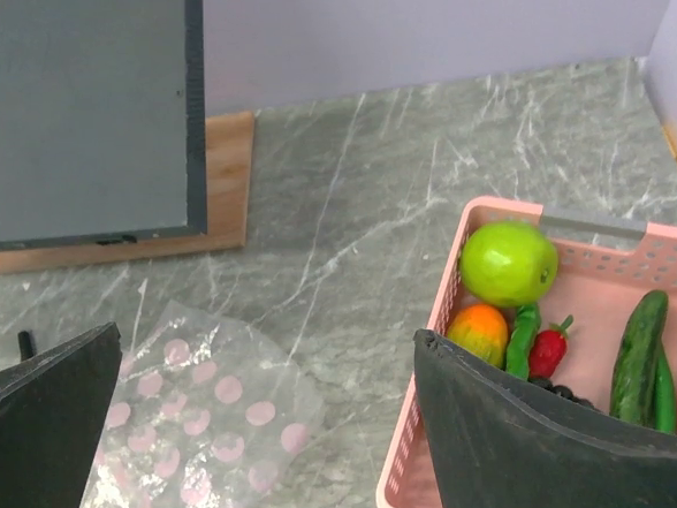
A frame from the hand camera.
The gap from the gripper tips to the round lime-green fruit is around 33.3 cm.
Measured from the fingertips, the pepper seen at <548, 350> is 36.7 cm away.
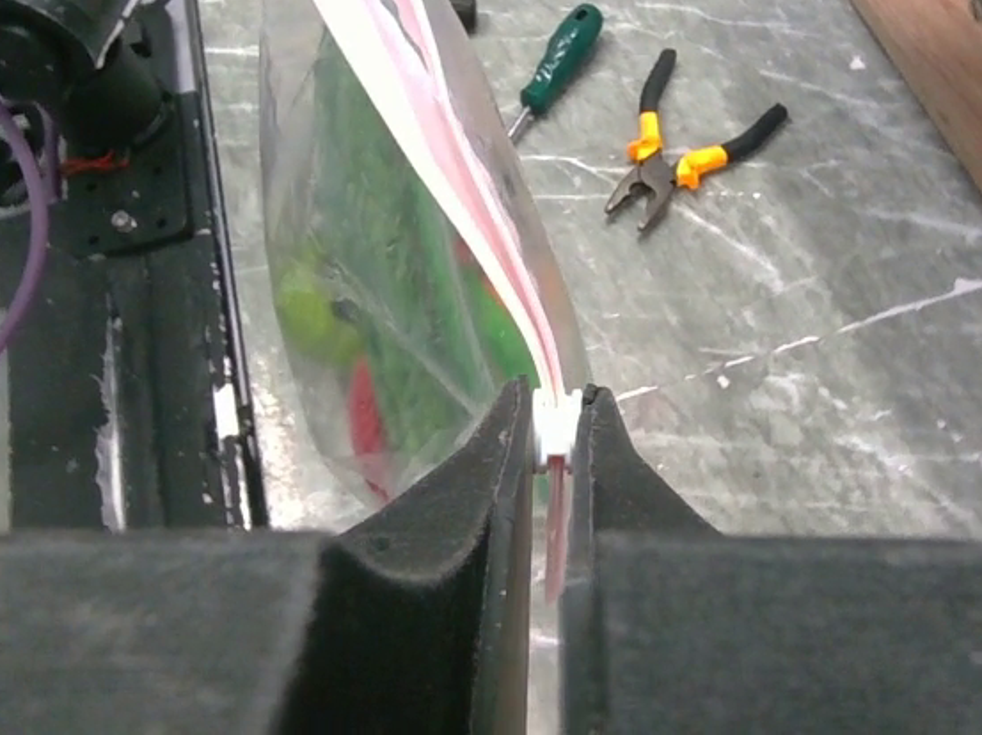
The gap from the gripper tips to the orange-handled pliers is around 34.7 cm.
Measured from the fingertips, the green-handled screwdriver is 40.9 cm away.
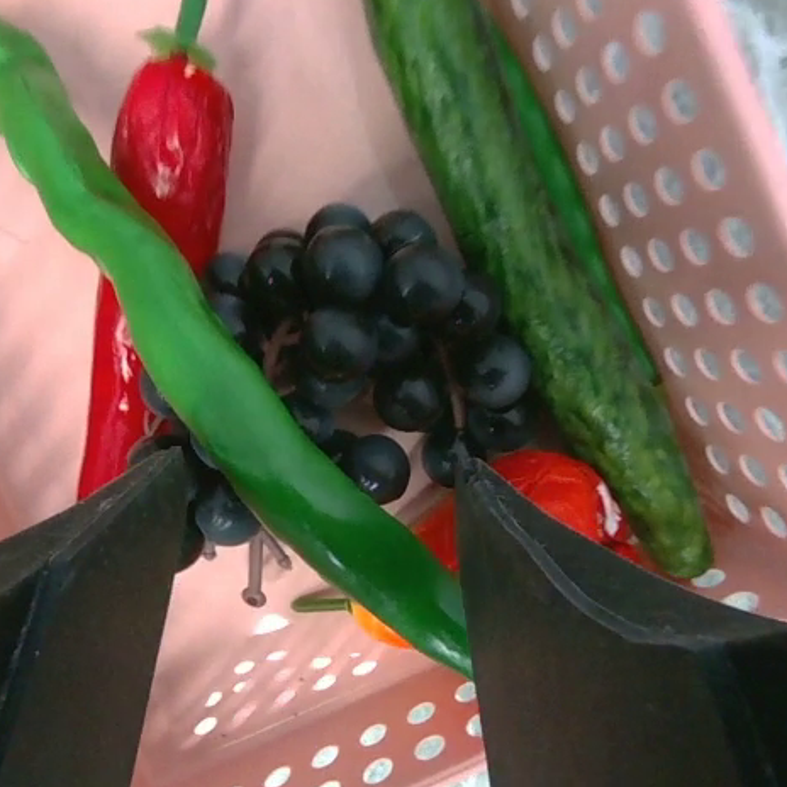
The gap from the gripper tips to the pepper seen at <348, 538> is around 1.6 cm.
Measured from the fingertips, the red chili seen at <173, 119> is 9.5 cm away.
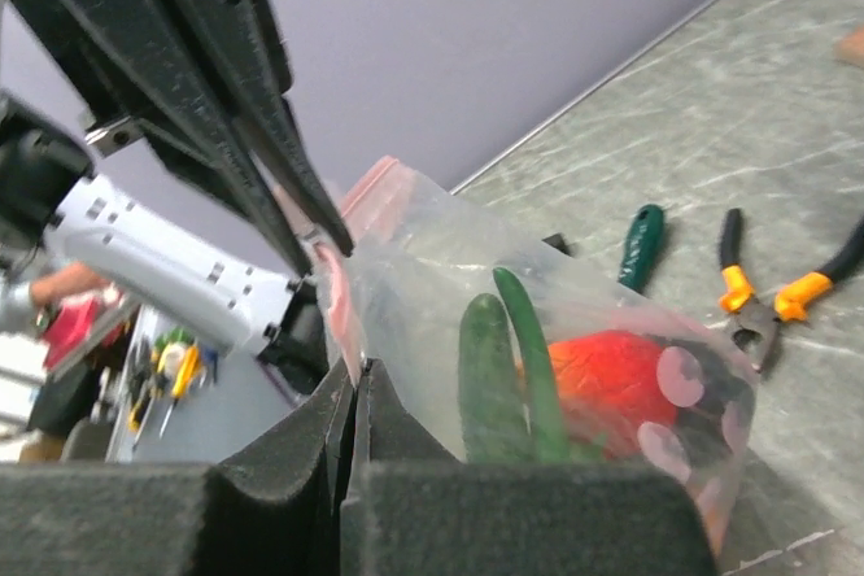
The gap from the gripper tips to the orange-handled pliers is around 34.1 cm.
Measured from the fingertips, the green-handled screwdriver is 39.4 cm away.
